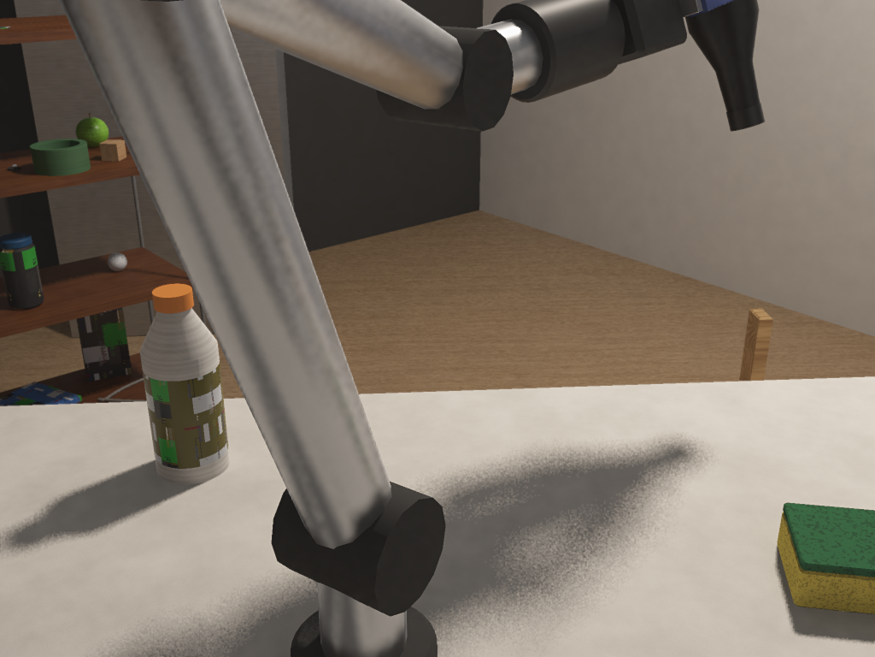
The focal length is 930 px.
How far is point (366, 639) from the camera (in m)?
0.508
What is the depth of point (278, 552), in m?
0.503
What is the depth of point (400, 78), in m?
0.515
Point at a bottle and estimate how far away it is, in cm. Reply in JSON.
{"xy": [184, 391], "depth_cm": 71.9}
